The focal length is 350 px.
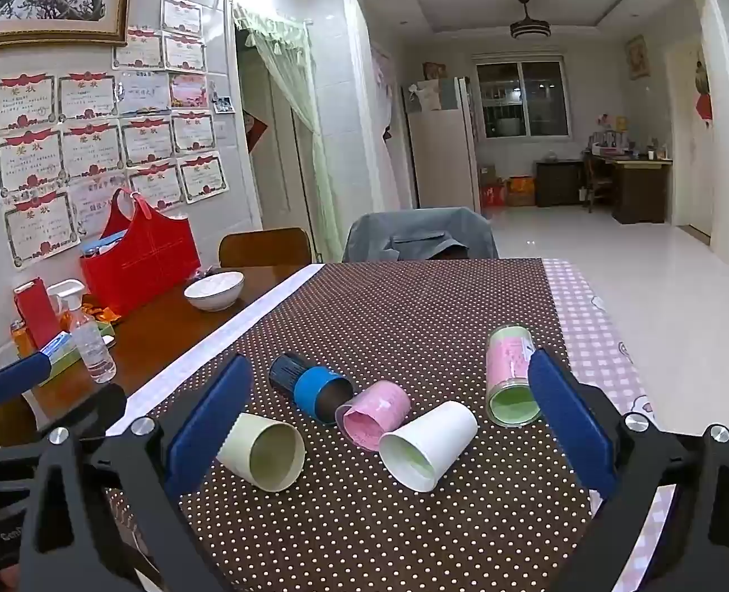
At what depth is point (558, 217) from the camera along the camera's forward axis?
11.638 feet

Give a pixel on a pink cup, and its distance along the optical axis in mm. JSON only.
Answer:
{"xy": [375, 414], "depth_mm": 355}

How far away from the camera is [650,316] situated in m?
1.49

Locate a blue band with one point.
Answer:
(310, 386)

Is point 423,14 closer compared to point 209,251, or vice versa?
point 209,251

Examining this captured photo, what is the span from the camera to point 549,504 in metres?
0.25

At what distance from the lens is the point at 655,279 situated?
71.37 inches

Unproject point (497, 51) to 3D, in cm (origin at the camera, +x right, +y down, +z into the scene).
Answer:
(185.0, -341.7, 371.4)

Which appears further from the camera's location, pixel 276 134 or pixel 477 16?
pixel 477 16

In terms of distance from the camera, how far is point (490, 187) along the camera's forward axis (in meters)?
4.42

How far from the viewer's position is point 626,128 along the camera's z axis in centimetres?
338.7

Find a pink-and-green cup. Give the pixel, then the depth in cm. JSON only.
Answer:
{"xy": [509, 374], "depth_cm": 35.4}

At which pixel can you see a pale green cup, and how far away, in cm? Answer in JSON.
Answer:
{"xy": [263, 450], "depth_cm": 37.8}

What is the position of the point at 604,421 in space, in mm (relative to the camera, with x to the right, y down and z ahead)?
(59, 34, 68)

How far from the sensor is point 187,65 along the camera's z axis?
3.866 feet

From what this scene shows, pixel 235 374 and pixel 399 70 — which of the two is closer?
pixel 235 374

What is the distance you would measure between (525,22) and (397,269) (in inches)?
140.26

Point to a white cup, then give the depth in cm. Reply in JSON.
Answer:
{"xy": [428, 444], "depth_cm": 29.4}

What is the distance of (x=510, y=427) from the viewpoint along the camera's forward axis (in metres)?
0.36

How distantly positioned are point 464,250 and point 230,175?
1.21m

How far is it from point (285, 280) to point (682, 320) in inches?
81.45

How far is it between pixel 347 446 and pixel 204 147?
150.3 cm
